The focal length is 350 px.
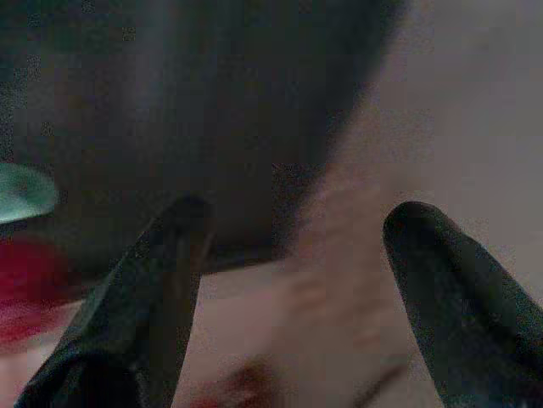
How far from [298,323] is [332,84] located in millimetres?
587

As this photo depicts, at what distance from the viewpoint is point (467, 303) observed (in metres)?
0.063

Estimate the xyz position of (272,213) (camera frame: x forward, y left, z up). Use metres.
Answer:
(0.852, 0.002, -0.026)

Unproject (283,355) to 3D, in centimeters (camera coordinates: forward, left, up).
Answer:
(94.8, -2.8, -41.8)

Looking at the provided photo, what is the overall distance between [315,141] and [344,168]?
93 millimetres

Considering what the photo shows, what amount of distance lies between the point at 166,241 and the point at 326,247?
0.760 m

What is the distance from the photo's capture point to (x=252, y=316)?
92.0 cm

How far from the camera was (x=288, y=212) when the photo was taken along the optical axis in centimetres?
87.7

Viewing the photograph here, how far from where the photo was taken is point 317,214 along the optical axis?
0.832 meters

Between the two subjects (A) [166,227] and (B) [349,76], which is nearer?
(A) [166,227]

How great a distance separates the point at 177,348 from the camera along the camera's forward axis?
2.59 inches

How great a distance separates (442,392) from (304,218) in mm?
790

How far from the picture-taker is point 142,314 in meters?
0.058

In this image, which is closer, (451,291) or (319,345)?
(451,291)

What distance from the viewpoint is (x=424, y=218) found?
0.087m

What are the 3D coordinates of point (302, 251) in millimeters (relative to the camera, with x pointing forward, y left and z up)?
(862, -72, -119)

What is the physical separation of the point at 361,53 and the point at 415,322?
0.803 metres

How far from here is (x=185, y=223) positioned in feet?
0.268

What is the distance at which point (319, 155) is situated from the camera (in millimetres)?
839

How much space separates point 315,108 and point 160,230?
2.434ft
